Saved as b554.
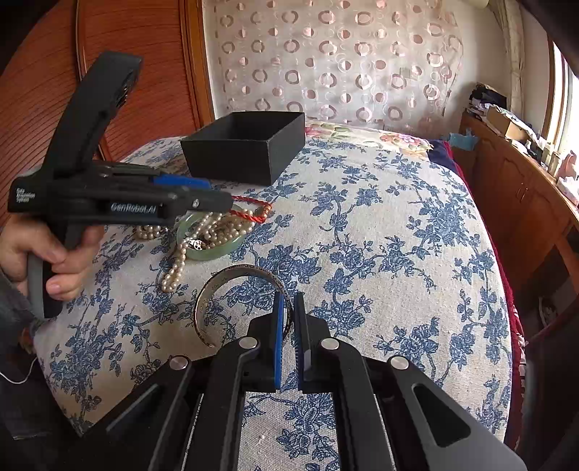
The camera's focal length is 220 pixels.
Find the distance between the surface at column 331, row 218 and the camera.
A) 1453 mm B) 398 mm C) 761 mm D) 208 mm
D
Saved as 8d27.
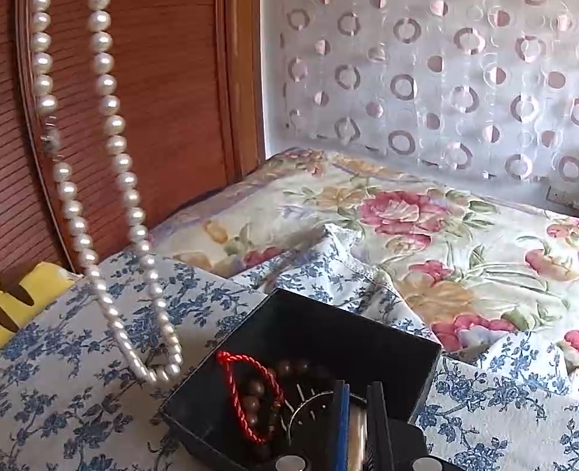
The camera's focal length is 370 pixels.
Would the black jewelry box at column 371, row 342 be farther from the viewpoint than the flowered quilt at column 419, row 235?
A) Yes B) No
B
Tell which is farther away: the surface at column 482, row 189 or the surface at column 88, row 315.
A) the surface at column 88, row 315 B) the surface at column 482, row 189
B
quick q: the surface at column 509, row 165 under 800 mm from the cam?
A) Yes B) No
B
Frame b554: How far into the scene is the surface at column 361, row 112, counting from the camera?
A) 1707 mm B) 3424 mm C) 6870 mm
A
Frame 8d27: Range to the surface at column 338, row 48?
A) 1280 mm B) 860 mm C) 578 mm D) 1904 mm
D
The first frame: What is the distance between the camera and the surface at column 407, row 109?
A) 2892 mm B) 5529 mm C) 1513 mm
C
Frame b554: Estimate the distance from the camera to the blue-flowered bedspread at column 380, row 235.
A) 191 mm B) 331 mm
A
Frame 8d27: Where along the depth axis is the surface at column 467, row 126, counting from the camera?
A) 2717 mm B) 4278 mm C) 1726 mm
C
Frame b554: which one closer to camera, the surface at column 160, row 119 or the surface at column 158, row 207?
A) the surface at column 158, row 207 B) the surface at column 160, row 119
A
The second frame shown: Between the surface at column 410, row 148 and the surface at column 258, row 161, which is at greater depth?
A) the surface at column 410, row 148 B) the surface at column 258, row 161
B
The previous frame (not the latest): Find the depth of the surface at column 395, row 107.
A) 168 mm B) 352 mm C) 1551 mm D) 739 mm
C
